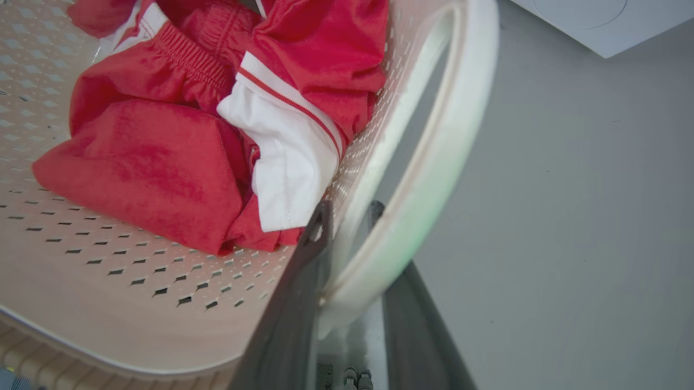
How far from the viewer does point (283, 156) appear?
0.174 metres

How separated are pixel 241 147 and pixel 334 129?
0.245 feet

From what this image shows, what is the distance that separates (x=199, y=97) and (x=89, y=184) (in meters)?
0.091

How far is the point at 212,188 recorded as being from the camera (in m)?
0.180

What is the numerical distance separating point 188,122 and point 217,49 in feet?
0.190

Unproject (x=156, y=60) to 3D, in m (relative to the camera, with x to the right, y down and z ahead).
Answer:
(-0.133, -0.094, 0.184)

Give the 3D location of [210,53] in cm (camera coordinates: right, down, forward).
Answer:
(-9.7, -10.0, 19.1)

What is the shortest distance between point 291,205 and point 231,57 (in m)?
0.123

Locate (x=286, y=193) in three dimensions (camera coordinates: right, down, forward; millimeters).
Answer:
(-38, 0, 172)

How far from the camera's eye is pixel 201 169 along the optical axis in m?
0.182

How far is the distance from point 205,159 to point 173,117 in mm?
39

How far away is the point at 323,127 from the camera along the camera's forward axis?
176 mm

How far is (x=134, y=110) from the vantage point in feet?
0.607

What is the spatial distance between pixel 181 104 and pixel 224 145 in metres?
0.048

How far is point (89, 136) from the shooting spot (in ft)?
0.607

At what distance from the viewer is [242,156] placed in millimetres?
200

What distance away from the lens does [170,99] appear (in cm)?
19.1

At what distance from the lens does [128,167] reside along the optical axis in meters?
0.176
